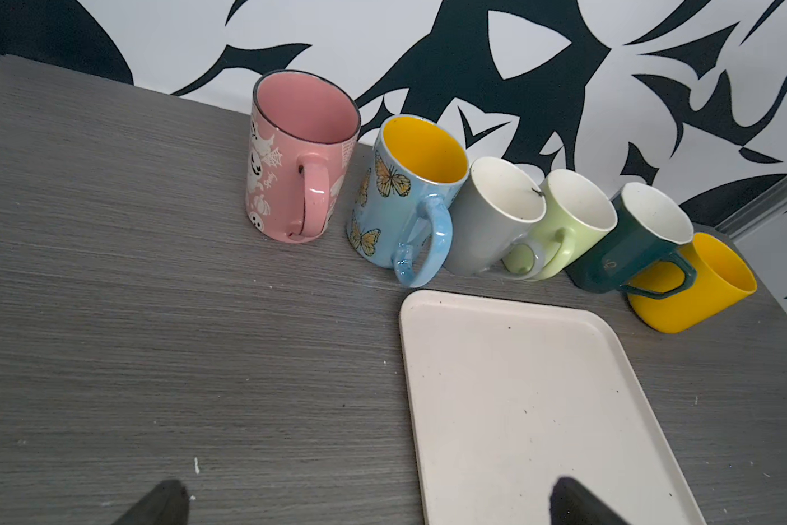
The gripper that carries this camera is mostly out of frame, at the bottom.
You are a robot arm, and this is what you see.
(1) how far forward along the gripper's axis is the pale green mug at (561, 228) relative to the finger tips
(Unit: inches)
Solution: 11.7 in
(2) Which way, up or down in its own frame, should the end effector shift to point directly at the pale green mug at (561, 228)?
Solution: down
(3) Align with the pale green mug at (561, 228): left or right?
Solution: right
